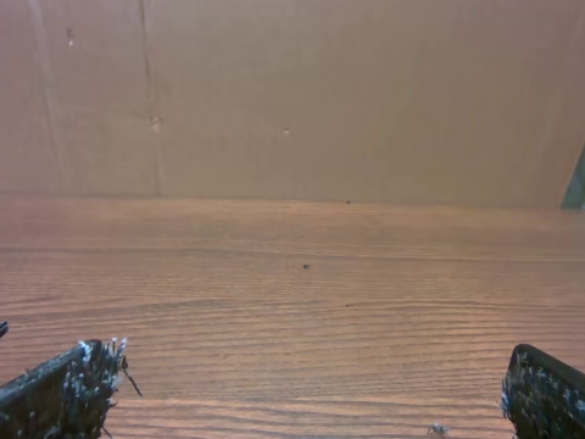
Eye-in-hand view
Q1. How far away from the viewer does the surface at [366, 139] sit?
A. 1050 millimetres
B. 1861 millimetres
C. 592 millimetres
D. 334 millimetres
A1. C

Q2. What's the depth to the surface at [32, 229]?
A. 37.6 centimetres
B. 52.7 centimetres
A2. B

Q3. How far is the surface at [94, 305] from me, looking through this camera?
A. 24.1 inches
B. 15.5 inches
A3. B

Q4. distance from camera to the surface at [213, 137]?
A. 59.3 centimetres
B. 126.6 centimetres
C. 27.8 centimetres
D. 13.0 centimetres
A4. A

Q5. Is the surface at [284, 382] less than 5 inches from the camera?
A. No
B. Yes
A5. A

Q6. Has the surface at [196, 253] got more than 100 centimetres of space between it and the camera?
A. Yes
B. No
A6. B

